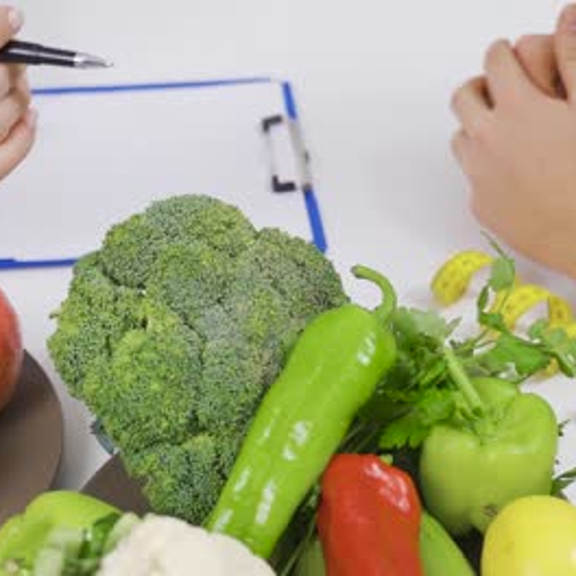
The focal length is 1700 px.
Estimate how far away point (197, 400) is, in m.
0.781
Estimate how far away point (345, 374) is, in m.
0.765
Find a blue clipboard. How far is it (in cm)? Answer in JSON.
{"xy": [267, 125], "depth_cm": 116.6}
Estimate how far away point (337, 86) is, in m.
1.227
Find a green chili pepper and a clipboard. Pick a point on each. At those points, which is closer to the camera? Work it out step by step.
Green chili pepper: pixel (306, 417), depth ≈ 76.2 cm
Clipboard: pixel (114, 177), depth ≈ 113.0 cm
Compare the depths: 76.2 < 113.0
Closer to the camera: green chili pepper
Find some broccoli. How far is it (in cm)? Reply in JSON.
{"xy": [184, 337], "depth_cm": 78.6}
